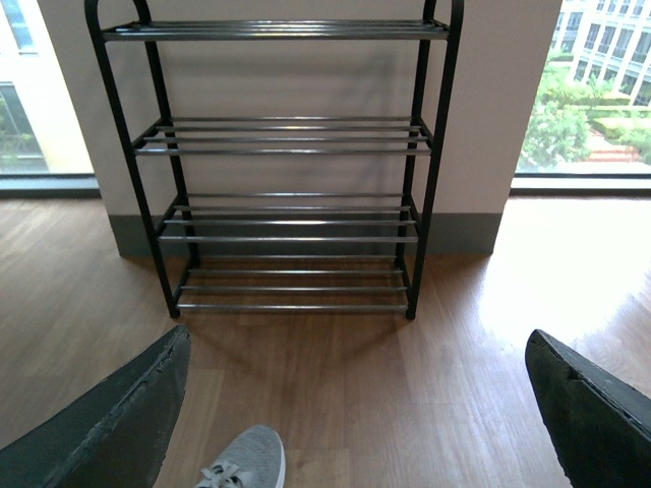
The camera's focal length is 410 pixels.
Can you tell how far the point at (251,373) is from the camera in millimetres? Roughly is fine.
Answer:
712 mm.
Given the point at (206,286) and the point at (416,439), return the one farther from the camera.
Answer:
The point at (206,286).
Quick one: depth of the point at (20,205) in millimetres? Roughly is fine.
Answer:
1241 mm.
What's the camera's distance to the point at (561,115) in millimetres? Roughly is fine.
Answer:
1284 mm.
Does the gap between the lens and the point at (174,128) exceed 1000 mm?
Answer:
No.
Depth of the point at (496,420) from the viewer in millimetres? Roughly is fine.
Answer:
640 mm.
